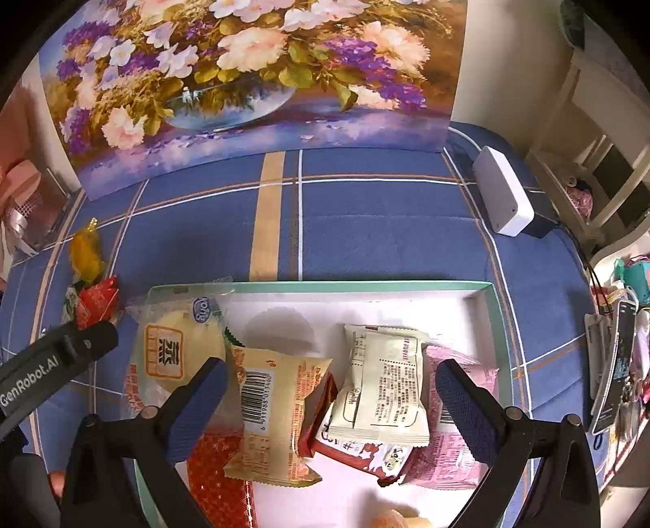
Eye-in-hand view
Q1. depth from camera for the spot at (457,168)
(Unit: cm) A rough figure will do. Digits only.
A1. 27

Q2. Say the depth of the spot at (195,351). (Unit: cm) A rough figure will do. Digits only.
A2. 13

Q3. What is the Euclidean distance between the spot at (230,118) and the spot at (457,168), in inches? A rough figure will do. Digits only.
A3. 12

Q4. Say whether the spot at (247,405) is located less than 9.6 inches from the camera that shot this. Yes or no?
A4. yes

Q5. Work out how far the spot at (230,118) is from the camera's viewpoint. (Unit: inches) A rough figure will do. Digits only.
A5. 9

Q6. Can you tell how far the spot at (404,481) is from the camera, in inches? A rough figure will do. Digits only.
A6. 5

